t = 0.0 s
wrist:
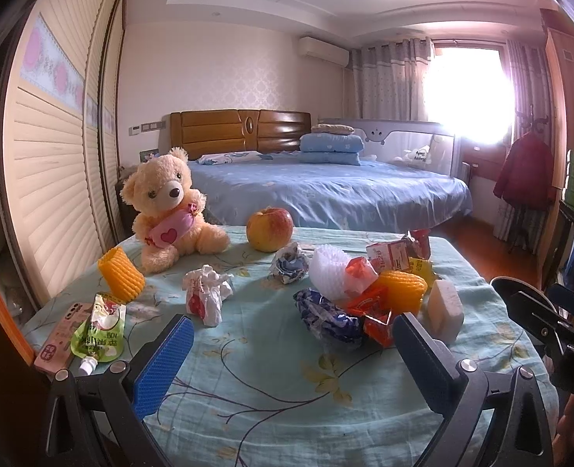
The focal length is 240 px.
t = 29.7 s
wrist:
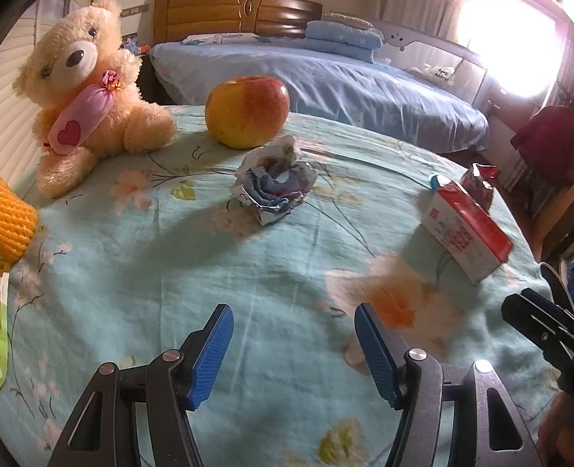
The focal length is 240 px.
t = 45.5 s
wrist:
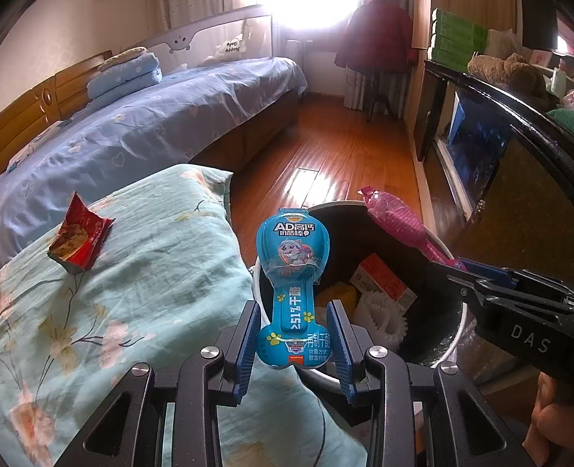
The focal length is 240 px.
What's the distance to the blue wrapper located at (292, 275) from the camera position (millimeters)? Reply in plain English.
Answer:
I'd say 127 millimetres.
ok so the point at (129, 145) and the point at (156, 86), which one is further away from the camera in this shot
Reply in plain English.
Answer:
The point at (156, 86) is further.
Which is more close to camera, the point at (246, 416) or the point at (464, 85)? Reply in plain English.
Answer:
Should be the point at (246, 416).
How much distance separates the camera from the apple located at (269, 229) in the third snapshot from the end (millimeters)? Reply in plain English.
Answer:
486 millimetres, roughly.
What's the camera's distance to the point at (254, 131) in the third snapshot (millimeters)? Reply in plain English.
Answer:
I'd estimate 1092 millimetres.
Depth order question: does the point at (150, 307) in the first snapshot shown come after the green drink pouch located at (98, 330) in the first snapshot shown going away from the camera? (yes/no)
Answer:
yes
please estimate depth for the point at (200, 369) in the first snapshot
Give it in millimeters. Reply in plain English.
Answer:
The point at (200, 369) in the first snapshot sits about 229 millimetres away.
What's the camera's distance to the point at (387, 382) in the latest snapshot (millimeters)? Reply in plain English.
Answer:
Roughly 57 millimetres.
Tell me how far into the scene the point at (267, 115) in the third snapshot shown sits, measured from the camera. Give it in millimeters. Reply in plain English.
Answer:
Depth: 1157 millimetres.
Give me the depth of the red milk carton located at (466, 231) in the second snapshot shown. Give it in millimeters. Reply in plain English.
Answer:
I'd estimate 158 millimetres.
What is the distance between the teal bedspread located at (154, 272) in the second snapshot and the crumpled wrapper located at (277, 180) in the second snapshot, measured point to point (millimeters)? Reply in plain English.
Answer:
Best guess: 108 millimetres.
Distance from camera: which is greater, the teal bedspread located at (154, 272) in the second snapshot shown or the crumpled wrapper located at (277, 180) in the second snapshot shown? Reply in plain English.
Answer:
The crumpled wrapper sits farther back.
